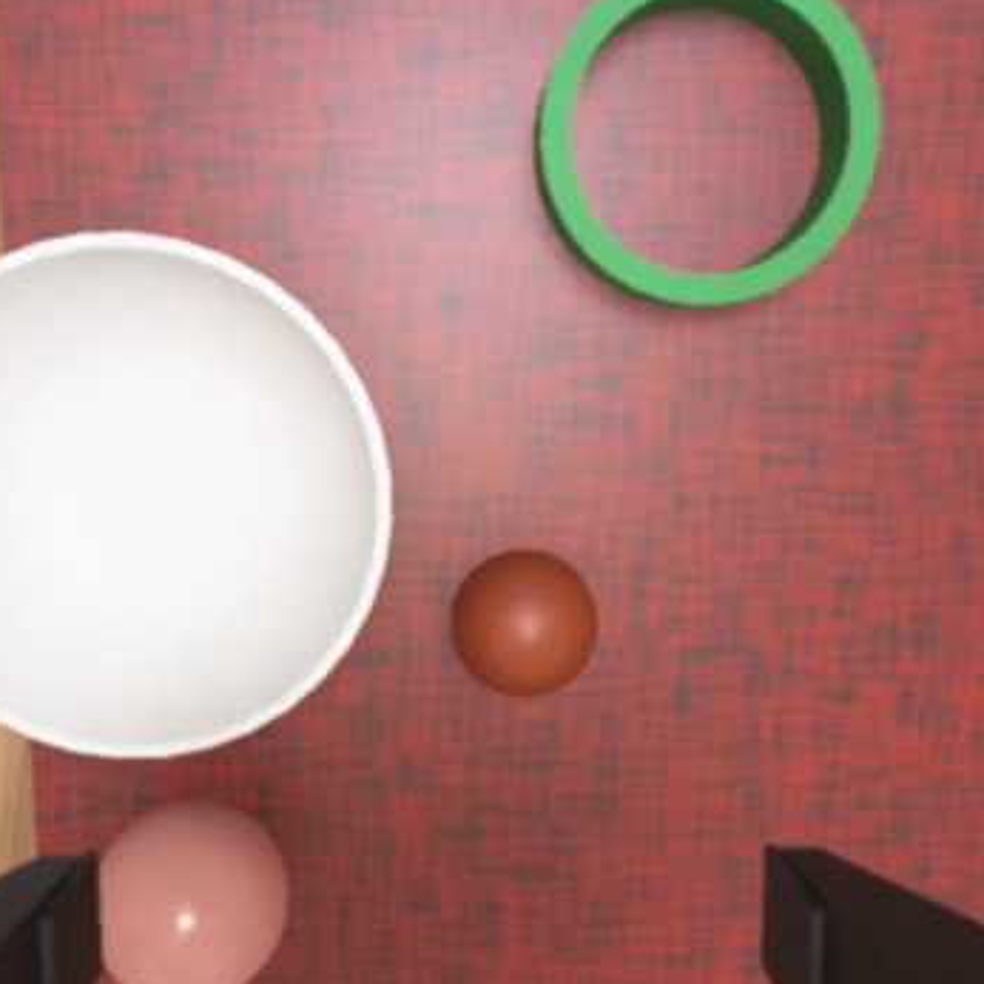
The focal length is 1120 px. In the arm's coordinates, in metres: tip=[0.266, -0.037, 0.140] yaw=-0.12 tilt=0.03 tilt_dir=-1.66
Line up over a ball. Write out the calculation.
Ball: at (524, 624)
Going straight down, the gripper lands at: (429, 527)
Offset right in the image ≈ 0.025 m
Offset up in the image ≈ -0.019 m
Image right, in the arm's axes = (cos(yaw), sin(yaw)) = (cos(-0.12), sin(-0.12)) = (0.993, -0.120)
Image up, in the arm's axes = (-sin(yaw), cos(yaw)) = (0.120, 0.993)
Move = offset right · image right + offset up · image up = 0.025 · (0.993, -0.120) + (-0.019) · (0.120, 0.993) = (0.023, -0.022) m
Goal = tip + move = (0.266, -0.037) + (0.023, -0.022) = (0.289, -0.059) m
Distance to move = √(0.023² + (-0.022)²) = 0.032 m
Lined up to begin with (within 0.02 m)? 0.032 ≥ 0.02, so no
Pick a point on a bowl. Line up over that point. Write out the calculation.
Bowl: at (123, 496)
Going straight down, the gripper lands at: (429, 527)
Offset right in the image ≈ -0.092 m
Offset up in the image ≈ 0.011 m
Image right, in the arm's axes = (cos(yaw), sin(yaw)) = (cos(-0.12), sin(-0.12)) = (0.993, -0.120)
Image up, in the arm's axes = (-sin(yaw), cos(yaw)) = (0.120, 0.993)
Move = offset right · image right + offset up · image up = -0.092 · (0.993, -0.120) + 0.011 · (0.120, 0.993) = (-0.090, 0.022) m
Goal = tip + move = (0.266, -0.037) + (-0.090, 0.022) = (0.176, -0.015) m
Distance to move = √((-0.090)² + 0.022²) = 0.093 m
Lined up to begin with (within 0.02 m)? 0.093 ≥ 0.02, so no
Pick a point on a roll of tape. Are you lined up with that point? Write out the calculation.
Roll of tape: at (837, 166)
Going straight down, the gripper lands at: (429, 527)
Offset right in the image ≈ 0.113 m
Offset up in the image ≈ 0.104 m
Image right, in the arm's axes = (cos(yaw), sin(yaw)) = (cos(-0.12), sin(-0.12)) = (0.993, -0.120)
Image up, in the arm's axes = (-sin(yaw), cos(yaw)) = (0.120, 0.993)
Move = offset right · image right + offset up · image up = 0.113 · (0.993, -0.120) + 0.104 · (0.120, 0.993) = (0.125, 0.090) m
Goal = tip + move = (0.266, -0.037) + (0.125, 0.090) = (0.391, 0.053) m
Distance to move = √(0.125² + 0.090²) = 0.154 m
Lined up (within 0.02 m)? 0.154 ≥ 0.02, so no
